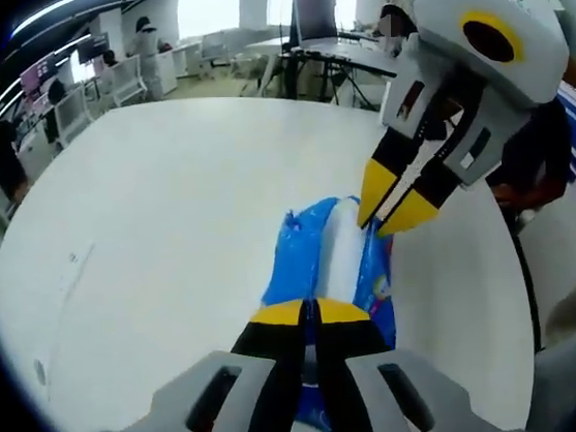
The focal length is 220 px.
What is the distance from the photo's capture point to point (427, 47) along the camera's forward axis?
72 mm

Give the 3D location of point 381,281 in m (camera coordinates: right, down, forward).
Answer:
(0.058, 0.043, 0.126)

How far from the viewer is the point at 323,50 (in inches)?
16.03

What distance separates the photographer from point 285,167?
28.4 cm

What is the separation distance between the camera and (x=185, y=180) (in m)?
0.28

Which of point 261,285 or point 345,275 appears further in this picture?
point 261,285

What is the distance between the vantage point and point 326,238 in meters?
0.15

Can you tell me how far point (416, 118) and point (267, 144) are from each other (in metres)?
0.26

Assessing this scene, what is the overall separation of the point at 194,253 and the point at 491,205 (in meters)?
0.42

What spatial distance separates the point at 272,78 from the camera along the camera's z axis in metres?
1.86

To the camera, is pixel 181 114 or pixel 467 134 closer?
pixel 467 134

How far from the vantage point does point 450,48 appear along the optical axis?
0.06 metres

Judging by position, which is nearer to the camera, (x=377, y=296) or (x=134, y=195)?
(x=377, y=296)

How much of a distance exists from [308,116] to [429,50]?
13.15 inches

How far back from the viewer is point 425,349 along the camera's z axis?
0.13 m

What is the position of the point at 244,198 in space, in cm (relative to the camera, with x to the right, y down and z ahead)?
(-5.1, -1.9, 25.0)

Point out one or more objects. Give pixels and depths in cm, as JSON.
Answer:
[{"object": "blue soft pack", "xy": [329, 256], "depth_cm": 13.7}, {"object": "white round table", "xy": [158, 194], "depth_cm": 25.9}]

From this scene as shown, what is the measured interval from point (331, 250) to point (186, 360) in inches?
5.92
